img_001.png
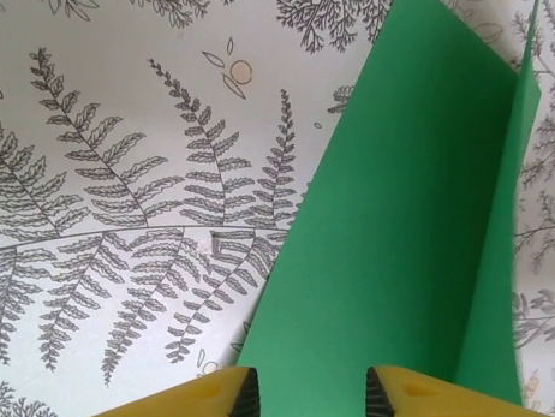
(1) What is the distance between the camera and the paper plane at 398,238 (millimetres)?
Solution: 197 mm
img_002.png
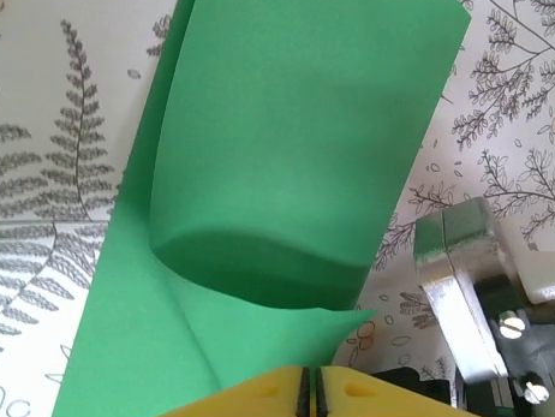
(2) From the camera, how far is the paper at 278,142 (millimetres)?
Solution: 145 mm
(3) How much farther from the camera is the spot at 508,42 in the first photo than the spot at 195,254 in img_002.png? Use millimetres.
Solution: 56 mm
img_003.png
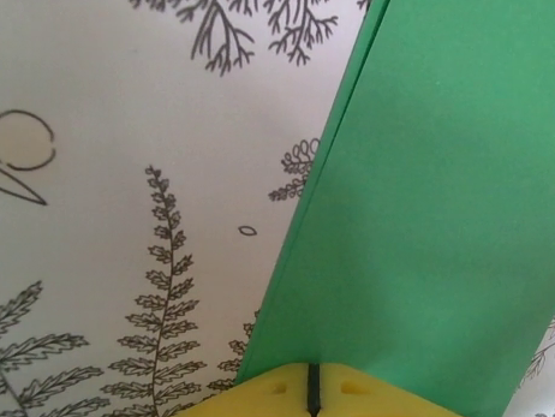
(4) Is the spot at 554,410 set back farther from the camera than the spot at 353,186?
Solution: Yes
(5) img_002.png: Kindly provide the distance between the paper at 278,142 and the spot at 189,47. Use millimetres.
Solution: 38 mm
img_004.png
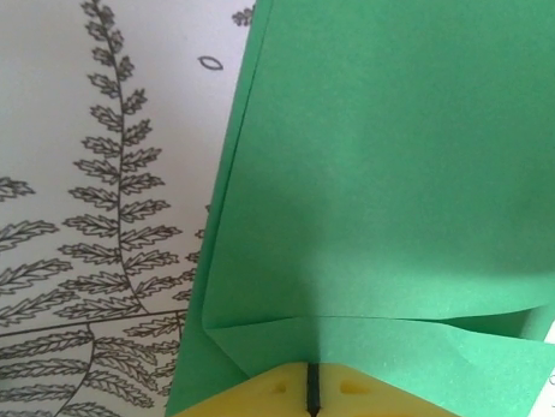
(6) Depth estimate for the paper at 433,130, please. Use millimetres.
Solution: 82 mm
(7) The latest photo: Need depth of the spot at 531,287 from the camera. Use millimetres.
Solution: 110 mm
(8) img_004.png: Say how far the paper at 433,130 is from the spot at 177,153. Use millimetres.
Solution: 45 mm
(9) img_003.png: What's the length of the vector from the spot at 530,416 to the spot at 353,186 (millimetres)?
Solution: 125 mm
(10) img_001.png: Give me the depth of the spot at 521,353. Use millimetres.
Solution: 261 mm
